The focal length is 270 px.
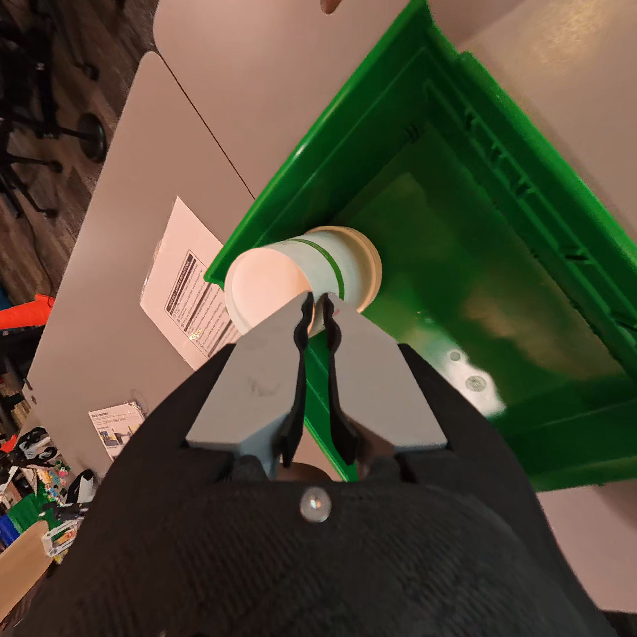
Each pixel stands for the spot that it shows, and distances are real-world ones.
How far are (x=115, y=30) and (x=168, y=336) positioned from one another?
176.6cm

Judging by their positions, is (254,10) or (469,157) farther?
(254,10)

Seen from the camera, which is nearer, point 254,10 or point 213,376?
point 213,376

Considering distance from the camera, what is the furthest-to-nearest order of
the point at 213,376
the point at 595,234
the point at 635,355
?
the point at 635,355 > the point at 595,234 > the point at 213,376

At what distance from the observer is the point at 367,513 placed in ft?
0.160

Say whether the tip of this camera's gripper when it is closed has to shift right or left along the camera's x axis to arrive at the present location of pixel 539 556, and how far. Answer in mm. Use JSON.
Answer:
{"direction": "right", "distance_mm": 39}

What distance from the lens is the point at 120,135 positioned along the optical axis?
1.217 feet

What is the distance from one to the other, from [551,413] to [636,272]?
165 millimetres

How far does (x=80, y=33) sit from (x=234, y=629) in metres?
2.339

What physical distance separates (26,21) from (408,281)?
2675 mm

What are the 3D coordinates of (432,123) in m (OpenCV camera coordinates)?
(0.088, -0.150, 0.205)

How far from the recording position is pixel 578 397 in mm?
214

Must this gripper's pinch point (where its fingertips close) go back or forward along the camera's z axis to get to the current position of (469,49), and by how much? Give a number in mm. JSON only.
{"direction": "forward", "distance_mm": 37}

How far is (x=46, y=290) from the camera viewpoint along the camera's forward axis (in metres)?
2.414

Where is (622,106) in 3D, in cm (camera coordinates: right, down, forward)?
(18.8, -13.1, 16.5)

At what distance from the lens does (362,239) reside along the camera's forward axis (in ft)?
0.710

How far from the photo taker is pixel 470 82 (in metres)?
0.123

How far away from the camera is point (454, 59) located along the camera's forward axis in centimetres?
12.5

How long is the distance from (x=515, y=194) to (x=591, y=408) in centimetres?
18.3

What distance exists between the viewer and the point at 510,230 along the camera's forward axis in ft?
0.669

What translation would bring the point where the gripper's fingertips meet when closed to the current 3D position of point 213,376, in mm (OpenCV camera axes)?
(-32, 32, -70)

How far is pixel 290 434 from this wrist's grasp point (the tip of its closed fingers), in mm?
93

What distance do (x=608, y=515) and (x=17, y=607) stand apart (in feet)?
9.537

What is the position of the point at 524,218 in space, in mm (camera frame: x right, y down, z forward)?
(135, -66, 175)

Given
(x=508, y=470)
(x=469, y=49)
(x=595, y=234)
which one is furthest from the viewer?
(x=469, y=49)

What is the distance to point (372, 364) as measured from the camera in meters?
0.087

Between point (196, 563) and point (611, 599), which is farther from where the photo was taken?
point (611, 599)
